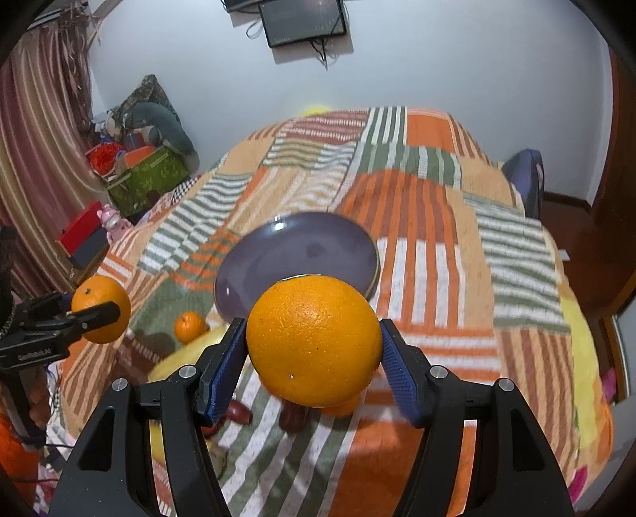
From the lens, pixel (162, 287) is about 301 millimetres away.
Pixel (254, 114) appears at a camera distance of 1212 millimetres.
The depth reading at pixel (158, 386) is 67 millimetres.
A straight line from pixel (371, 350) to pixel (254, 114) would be 1474 millimetres long.
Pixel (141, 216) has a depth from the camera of 1308 millimetres.
